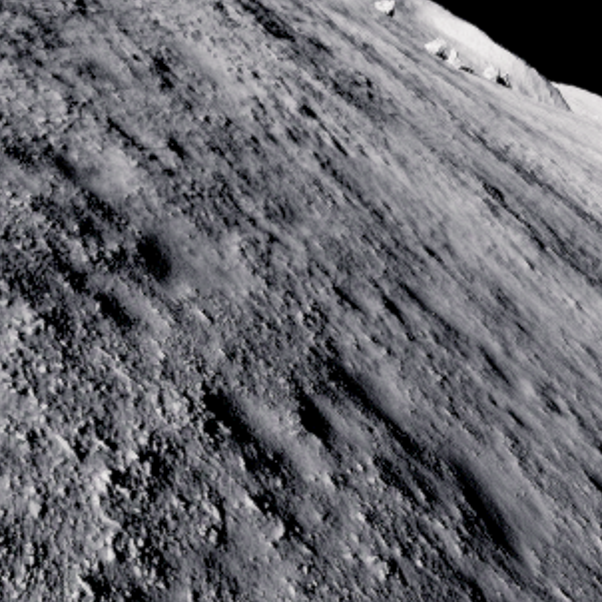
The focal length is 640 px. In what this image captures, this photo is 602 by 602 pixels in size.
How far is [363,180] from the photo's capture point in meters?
15.2

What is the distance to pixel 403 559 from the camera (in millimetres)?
4758

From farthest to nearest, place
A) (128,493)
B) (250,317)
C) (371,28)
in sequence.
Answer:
(371,28)
(250,317)
(128,493)

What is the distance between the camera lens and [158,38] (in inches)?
603

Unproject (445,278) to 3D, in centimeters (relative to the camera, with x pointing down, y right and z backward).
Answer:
(-42, 269, -1238)

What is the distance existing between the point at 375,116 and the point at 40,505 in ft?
75.1

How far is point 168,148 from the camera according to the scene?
9.71 meters

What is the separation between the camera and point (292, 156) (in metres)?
13.4

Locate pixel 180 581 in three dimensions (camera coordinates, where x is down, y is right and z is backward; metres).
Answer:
(1.54, -0.67, -3.39)

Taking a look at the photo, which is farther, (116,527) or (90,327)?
(90,327)

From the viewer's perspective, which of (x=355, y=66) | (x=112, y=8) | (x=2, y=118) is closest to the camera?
(x=2, y=118)

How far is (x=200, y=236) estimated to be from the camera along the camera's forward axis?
25.5 ft

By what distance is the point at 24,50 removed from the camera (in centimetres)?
969

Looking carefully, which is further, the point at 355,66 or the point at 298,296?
the point at 355,66

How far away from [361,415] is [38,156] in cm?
454

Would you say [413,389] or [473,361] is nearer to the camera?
[413,389]

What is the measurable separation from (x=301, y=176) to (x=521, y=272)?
22.7 feet

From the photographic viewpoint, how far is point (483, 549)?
557 cm

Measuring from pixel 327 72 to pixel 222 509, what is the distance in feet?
83.2

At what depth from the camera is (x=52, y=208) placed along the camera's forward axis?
6.19 m

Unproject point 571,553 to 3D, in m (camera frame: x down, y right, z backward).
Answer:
(2.54, 2.68, -6.53)

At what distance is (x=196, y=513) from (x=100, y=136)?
625 cm

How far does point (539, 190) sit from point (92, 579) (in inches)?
1387
